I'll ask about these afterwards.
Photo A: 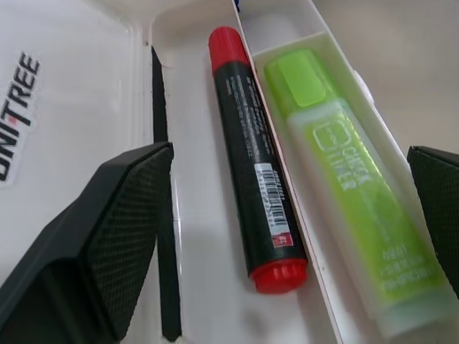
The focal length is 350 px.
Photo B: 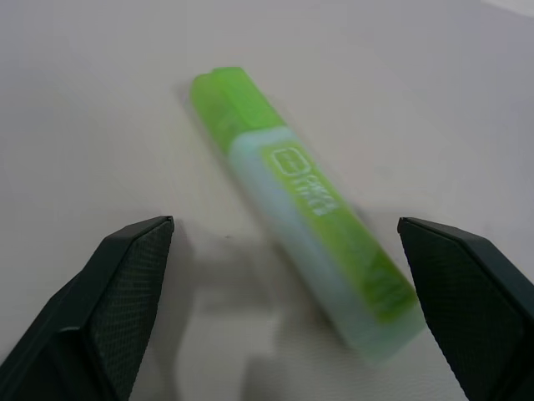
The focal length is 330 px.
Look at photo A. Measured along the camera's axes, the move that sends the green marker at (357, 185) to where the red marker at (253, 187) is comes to 34 mm to the left, 1 mm down and 5 mm forward.
